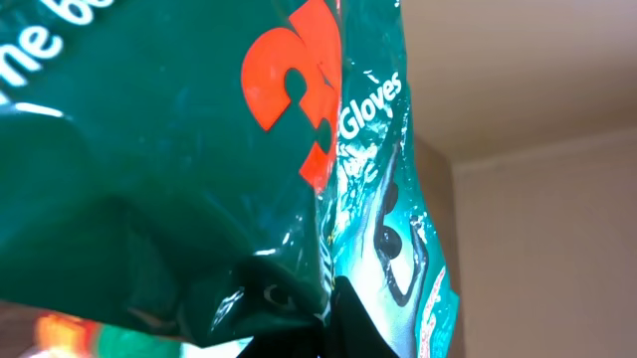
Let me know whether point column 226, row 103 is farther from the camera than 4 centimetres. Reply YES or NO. YES.
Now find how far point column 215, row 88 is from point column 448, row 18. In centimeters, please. 48.1 centimetres.
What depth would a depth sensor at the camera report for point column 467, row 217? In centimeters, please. 83.1 centimetres.
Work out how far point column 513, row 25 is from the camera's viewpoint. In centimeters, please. 45.7 centimetres.
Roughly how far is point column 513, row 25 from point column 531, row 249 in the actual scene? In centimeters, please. 50.1 centimetres.
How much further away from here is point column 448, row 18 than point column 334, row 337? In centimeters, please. 38.8 centimetres.
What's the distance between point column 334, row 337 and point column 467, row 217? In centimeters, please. 85.6 centimetres.
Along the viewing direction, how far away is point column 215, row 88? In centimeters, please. 7.3 centimetres.
